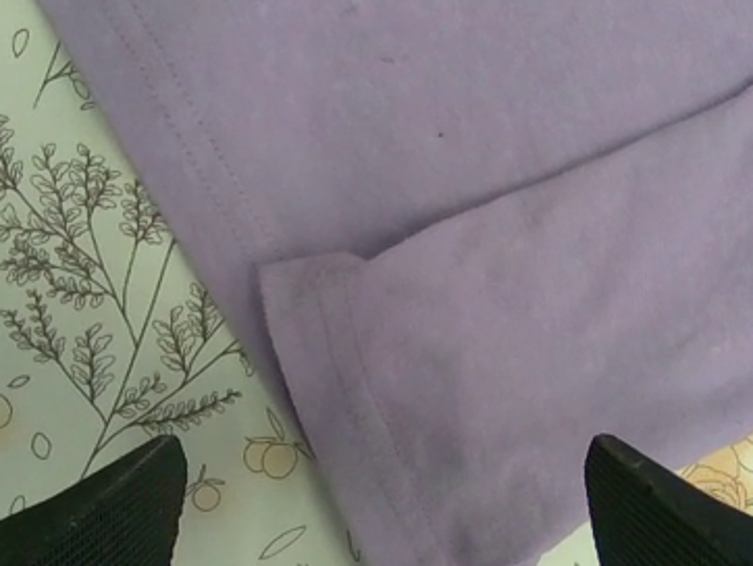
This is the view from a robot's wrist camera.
**If the folded-in sleeve at (660,296) were pushed directly toward the centre of the photo, which way would it move in the image, left or right?**
left

**If the robot grabbed at the view's centre and missed the purple cloth at (539,146), on which side of the purple cloth at (539,146) did that attempt land, right or left?**
left

**If the gripper visits the folded-in sleeve at (660,296) and then comes home, is the outward part of the trip rightward as seen from the wrist camera?**
yes

